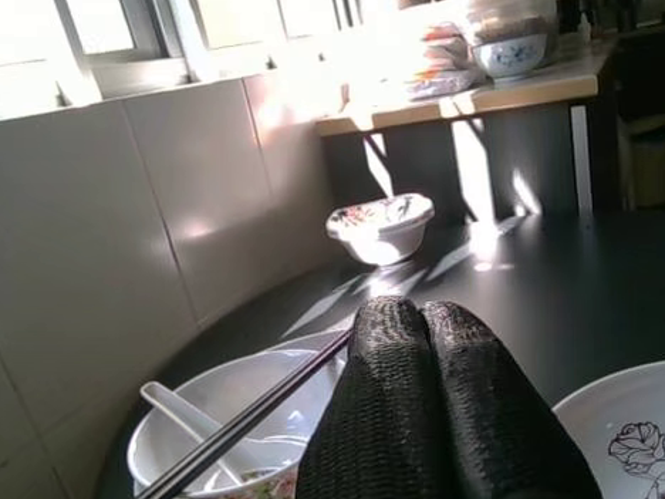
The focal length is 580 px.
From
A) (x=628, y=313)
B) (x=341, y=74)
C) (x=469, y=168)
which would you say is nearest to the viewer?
(x=628, y=313)

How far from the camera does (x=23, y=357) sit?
45.9cm

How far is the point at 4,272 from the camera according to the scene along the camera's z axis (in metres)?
0.453

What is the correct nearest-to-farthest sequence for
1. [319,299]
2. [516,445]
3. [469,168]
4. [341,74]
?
1. [516,445]
2. [319,299]
3. [469,168]
4. [341,74]

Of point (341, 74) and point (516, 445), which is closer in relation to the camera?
point (516, 445)

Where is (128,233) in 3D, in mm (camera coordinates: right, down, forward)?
(-191, -15, 560)

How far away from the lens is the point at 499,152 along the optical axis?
30.99 inches

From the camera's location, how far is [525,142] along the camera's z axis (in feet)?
2.528

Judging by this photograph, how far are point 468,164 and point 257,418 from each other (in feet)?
1.917

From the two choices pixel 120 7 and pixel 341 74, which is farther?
pixel 341 74

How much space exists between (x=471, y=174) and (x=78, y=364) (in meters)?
0.553

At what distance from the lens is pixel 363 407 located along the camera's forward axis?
0.219 feet

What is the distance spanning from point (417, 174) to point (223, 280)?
330mm

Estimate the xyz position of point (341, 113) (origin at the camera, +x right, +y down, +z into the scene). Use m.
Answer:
(0.015, -0.206, 0.873)

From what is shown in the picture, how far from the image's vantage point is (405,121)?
2.682 feet

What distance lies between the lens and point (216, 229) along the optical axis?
2.218 feet

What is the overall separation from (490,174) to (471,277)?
241 mm

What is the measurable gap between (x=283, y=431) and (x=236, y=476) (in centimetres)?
4.1

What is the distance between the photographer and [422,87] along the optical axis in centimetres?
85.4

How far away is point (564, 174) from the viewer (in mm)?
762

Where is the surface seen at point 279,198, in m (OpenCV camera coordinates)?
(-0.071, -0.069, 0.786)

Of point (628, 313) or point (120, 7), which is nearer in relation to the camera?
point (628, 313)

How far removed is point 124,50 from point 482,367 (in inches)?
29.70
